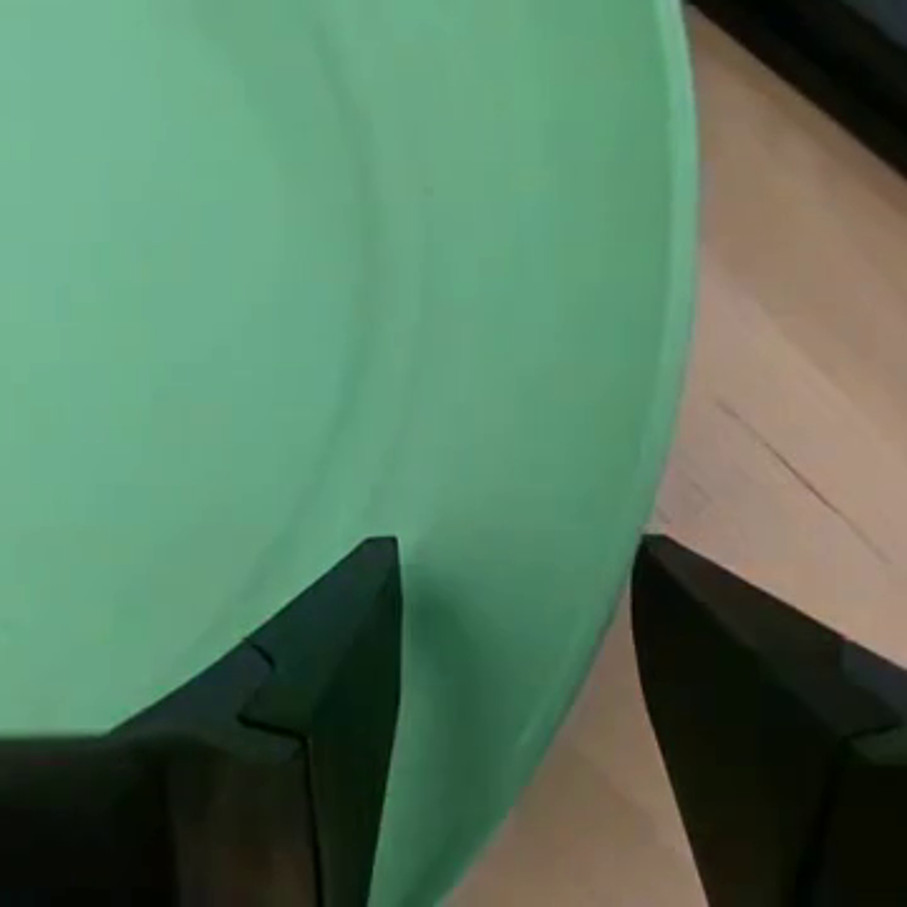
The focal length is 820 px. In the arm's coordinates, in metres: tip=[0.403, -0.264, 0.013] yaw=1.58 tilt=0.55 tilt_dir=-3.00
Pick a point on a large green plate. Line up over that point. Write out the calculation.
Large green plate: pixel (149, 293)
Spot straight below the gripper: (511, 597)
Gap right in the picture ≈ -0.052 m
Gap up in the picture ≈ 0.044 m
Picture right, in the arm's axes = (cos(yaw), sin(yaw)) = (cos(1.58), sin(1.58)) = (-0.009, 1.000)
Picture up, in the arm's axes = (-sin(yaw), cos(yaw)) = (-1.000, -0.009)
Move = gap right × picture right + gap up × picture up = -0.052 × (-0.009, 1.000) + 0.044 × (-1.000, -0.009) = (-0.044, -0.052) m
New position = tip + move = (0.403, -0.264) + (-0.044, -0.052) = (0.359, -0.316) m
Length of the move = √((-0.044)² + (-0.052)²) = 0.068 m
Lined up before moving (within 0.02 m)? 0.068 ≥ 0.02, so no
